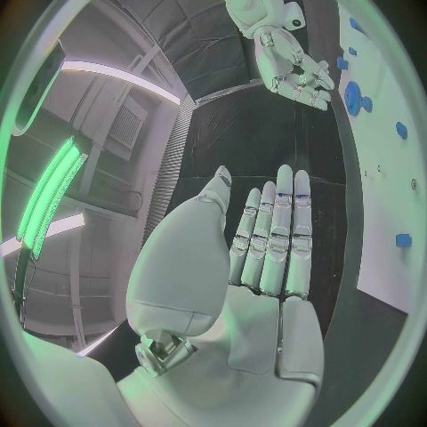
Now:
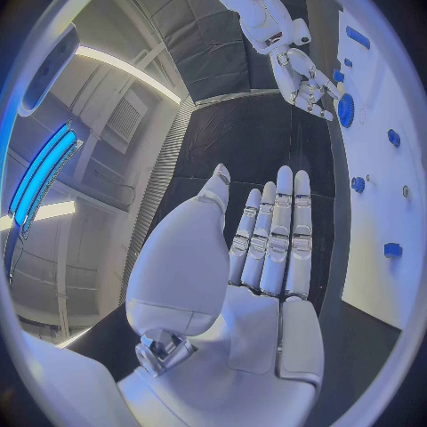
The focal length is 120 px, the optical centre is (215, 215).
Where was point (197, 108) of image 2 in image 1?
[198, 107]
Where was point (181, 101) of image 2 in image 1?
[181, 101]
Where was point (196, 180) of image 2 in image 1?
[201, 179]
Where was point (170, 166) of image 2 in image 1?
[175, 168]
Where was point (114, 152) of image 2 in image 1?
[118, 160]
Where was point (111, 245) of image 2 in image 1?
[122, 252]
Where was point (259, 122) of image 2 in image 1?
[261, 113]
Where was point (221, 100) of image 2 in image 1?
[221, 96]
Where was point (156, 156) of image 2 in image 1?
[160, 159]
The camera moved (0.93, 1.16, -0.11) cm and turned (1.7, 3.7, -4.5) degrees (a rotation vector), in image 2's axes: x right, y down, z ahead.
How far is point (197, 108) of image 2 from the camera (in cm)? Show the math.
Same point in image 1: (198, 107)
Lens distortion: too large to triangulate
Depth by eye: about 123.5 cm
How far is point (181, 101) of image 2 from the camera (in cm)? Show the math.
Same point in image 1: (181, 101)
Lens distortion: too large to triangulate
Depth by eye: about 152.5 cm
